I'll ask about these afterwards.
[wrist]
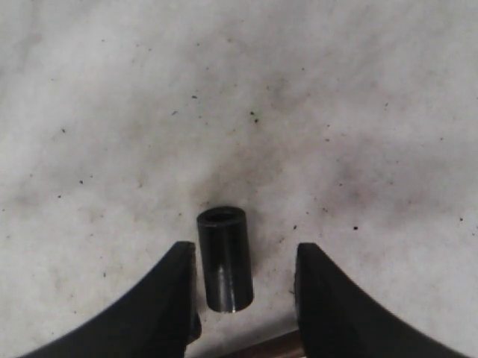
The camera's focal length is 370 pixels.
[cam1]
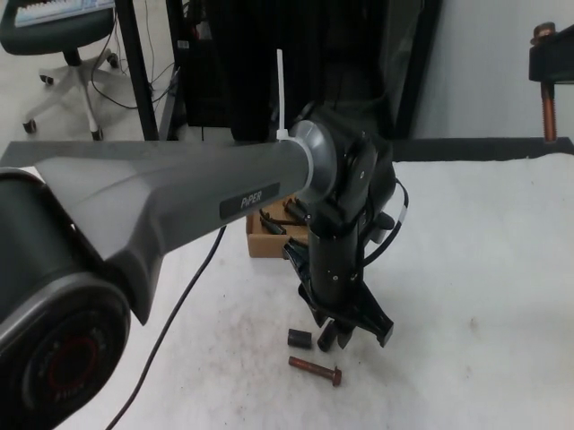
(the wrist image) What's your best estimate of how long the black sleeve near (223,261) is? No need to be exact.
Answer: A ruler laid along the black sleeve near (223,261) would read about 4 centimetres.
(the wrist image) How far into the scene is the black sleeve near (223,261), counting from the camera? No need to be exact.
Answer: The black sleeve near (223,261) sits 13 centimetres from the camera.
